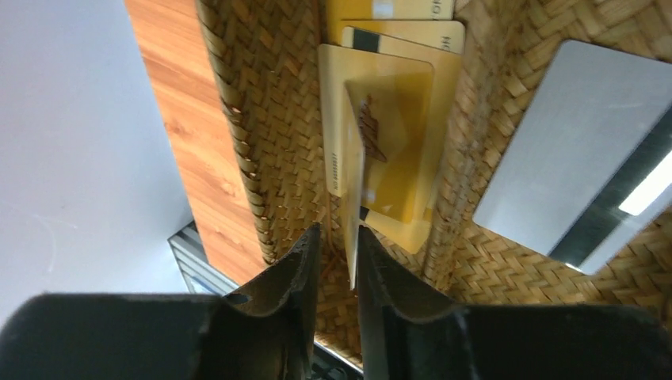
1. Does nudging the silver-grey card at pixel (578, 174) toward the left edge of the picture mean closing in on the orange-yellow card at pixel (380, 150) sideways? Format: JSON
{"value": "yes"}
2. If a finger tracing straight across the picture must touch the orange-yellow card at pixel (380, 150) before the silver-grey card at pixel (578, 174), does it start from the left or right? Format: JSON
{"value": "left"}
